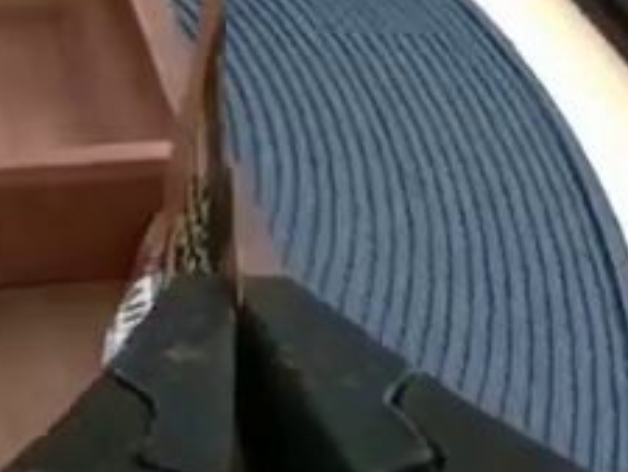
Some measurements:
- Which is closer: the point at (43, 364), the point at (615, 361)?
- The point at (43, 364)
- Determine the distance from the point at (43, 364) to the point at (615, 361). A rough figure will do.
- 14 centimetres
- Guess how far the point at (612, 241) is from the lens. A rough figure will do.
- 26 centimetres
- Which sits closer to the camera, the point at (138, 397) or the point at (556, 34), in this frame?
- The point at (138, 397)
